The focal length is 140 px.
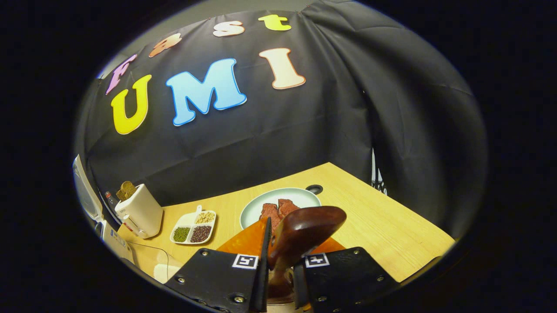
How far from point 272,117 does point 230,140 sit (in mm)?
201

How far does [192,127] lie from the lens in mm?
488

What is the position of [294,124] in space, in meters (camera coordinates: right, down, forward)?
(0.066, -0.168, 0.574)

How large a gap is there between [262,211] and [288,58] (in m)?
0.72

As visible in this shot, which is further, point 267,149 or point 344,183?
point 267,149

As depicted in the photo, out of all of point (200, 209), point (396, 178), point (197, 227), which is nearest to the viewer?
point (197, 227)

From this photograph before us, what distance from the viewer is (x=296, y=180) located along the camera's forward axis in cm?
47.3

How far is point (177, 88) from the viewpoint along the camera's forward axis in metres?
0.42

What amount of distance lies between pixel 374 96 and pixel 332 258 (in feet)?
2.21

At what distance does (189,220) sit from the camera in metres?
0.33

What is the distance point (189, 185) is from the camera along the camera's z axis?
52.6cm

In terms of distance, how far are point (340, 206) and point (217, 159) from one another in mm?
490

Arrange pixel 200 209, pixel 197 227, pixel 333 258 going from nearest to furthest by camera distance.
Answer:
pixel 333 258 → pixel 197 227 → pixel 200 209

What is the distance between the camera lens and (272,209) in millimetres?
324

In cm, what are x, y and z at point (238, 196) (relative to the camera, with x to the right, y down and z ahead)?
(-14.0, 14.3, 45.0)

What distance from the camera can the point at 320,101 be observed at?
0.56m

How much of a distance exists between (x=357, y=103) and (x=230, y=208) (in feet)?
2.33

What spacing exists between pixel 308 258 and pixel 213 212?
383 mm

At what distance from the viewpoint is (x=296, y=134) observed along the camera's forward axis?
1.915ft

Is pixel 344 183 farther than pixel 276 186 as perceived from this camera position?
No

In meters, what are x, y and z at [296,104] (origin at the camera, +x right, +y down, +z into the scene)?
(0.076, -0.268, 0.559)

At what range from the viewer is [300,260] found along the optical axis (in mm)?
65

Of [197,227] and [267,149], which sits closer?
[197,227]
